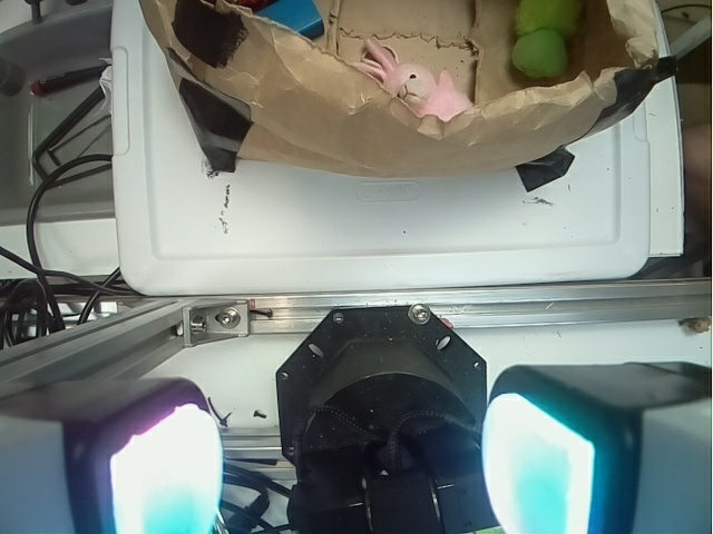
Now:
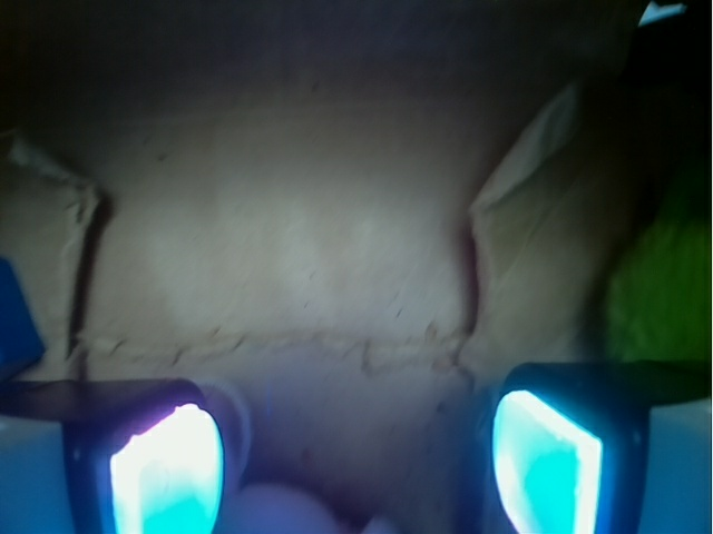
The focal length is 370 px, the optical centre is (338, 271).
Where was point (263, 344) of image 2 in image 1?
[403, 34]
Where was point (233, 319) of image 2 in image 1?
[394, 26]
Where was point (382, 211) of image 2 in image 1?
out of view
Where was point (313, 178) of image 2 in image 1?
out of view
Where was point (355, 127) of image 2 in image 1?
out of view
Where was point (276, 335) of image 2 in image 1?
[408, 32]
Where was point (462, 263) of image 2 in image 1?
[469, 16]
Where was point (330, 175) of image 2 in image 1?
out of view
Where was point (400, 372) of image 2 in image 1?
[447, 47]
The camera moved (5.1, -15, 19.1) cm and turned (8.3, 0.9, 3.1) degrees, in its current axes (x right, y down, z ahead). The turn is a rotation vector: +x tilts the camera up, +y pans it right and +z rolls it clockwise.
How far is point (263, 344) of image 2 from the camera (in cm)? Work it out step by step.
Match in image 1: (403, 34)
Lens distortion: too large to triangulate
Depth ≈ 8.6 cm
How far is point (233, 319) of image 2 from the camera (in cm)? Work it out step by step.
Match in image 1: (394, 26)
Lens distortion: too large to triangulate
Depth ≈ 8.6 cm
